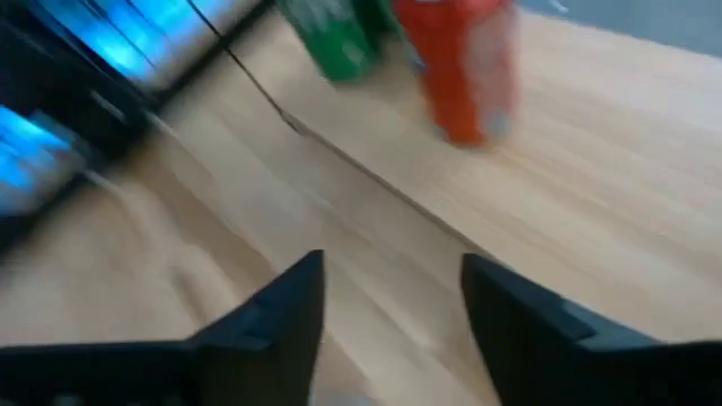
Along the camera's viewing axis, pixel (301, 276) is 8 cm out.
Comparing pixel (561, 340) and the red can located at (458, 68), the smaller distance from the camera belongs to pixel (561, 340).
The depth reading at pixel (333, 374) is 27 cm.
